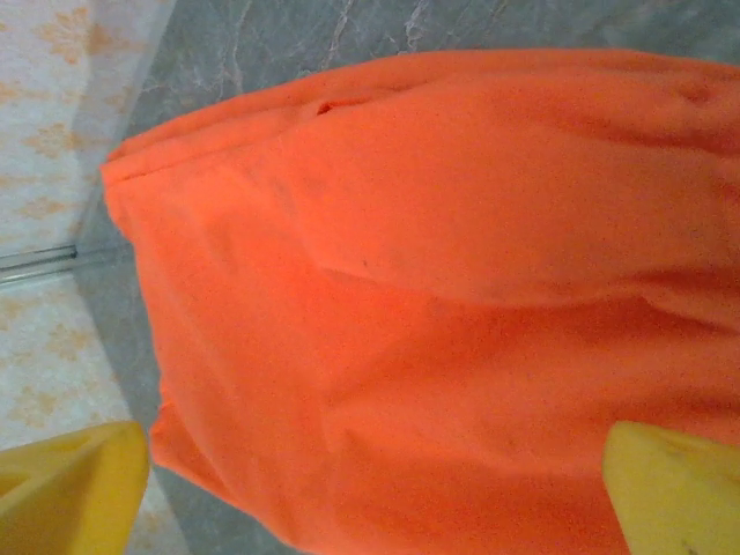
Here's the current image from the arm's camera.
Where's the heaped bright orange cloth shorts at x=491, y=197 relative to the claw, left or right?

Pretty sure it's right.

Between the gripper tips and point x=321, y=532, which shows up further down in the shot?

In the shot, point x=321, y=532 appears further down.

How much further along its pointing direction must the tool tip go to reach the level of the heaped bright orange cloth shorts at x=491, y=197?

Roughly 2.8 inches ahead of the tips.

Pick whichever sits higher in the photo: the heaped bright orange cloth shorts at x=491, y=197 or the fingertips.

The heaped bright orange cloth shorts at x=491, y=197 is higher in the photo.

